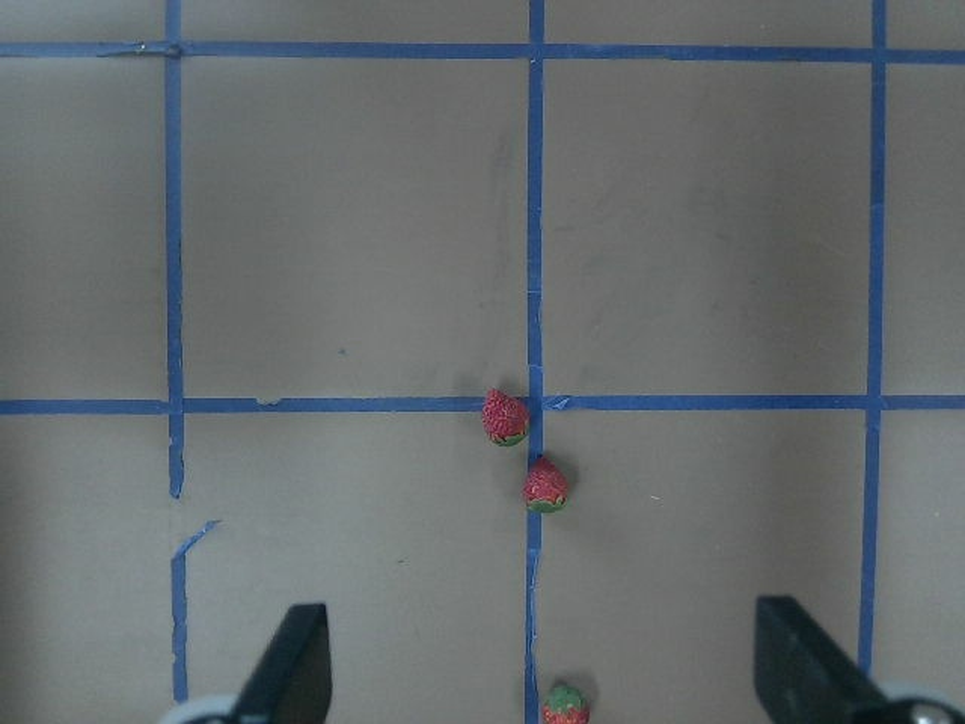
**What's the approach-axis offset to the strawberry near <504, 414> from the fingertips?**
28.9 centimetres

